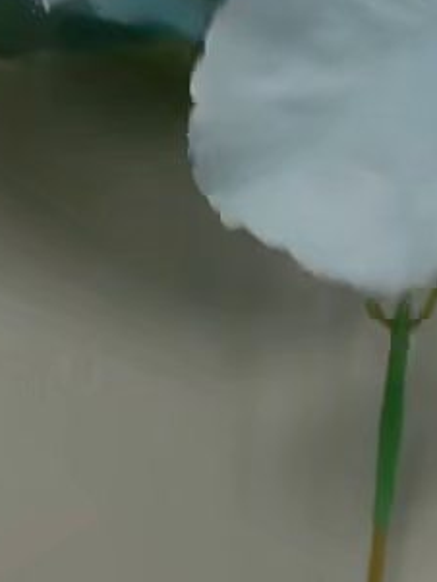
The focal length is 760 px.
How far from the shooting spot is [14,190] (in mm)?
168

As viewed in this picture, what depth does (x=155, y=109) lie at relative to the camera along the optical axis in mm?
179

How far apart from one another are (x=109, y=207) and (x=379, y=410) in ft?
0.244

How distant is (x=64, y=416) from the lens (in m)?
0.156

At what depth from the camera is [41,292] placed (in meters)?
0.163

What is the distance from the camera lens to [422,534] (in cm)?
16.0

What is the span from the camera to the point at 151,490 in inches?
6.07

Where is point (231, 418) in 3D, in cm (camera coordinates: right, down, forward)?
(0.3, 2.7, 16.1)

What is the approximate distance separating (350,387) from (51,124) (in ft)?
0.285

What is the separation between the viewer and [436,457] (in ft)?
0.545

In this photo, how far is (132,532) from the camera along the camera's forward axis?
0.151m

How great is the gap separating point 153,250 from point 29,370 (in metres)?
0.036

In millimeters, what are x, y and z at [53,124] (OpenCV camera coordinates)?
(-35, -35, 174)

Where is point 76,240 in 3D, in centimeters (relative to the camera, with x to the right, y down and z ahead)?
(-3.0, -1.0, 16.7)

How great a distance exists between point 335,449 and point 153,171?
7.4 cm

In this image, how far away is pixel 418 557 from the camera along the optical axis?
159mm

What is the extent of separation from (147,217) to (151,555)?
72mm
